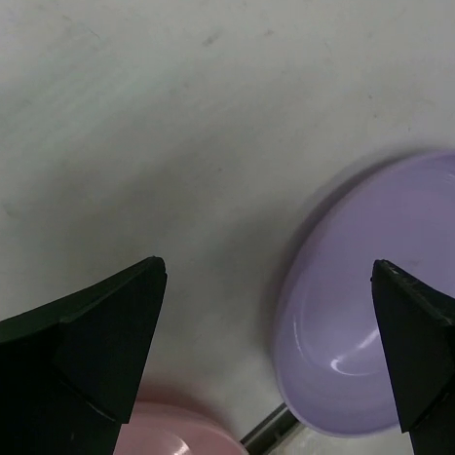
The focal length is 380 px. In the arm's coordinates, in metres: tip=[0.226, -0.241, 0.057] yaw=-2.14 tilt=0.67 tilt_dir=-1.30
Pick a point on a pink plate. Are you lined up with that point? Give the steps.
Pink plate: pixel (161, 430)
Spot straight below the gripper: (228, 228)
Offset right in the picture ≈ -0.046 m
Offset up in the picture ≈ -0.109 m
Picture right, in the arm's axes = (cos(yaw), sin(yaw)) = (cos(-2.14), sin(-2.14)) = (-0.539, -0.842)
Picture up, in the arm's axes = (-sin(yaw), cos(yaw)) = (0.842, -0.539)
Move = offset right × picture right + offset up × picture up = -0.046 × (-0.539, -0.842) + (-0.109) × (0.842, -0.539) = (-0.067, 0.097) m
New position = tip + move = (0.226, -0.241) + (-0.067, 0.097) = (0.159, -0.144) m
Distance to move = √((-0.067)² + 0.097²) = 0.118 m
Lined up (within 0.02 m)? 0.118 ≥ 0.02, so no
